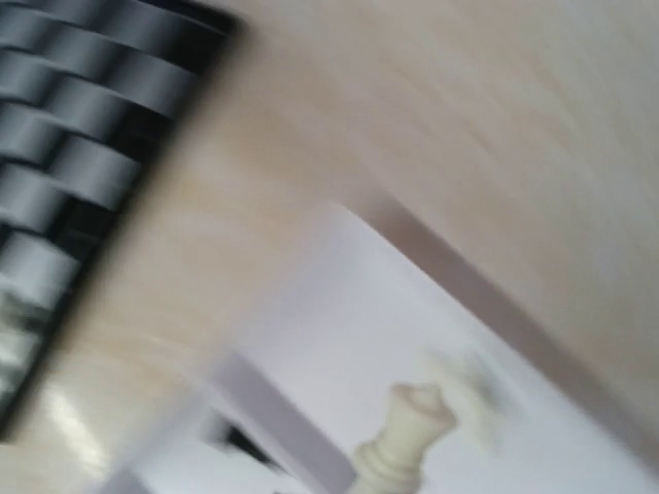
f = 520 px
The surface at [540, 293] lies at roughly 263 mm from the camera.
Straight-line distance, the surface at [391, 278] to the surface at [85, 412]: 180 mm.
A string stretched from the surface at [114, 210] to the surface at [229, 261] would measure 71 mm.
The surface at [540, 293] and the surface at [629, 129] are 121 mm apart.
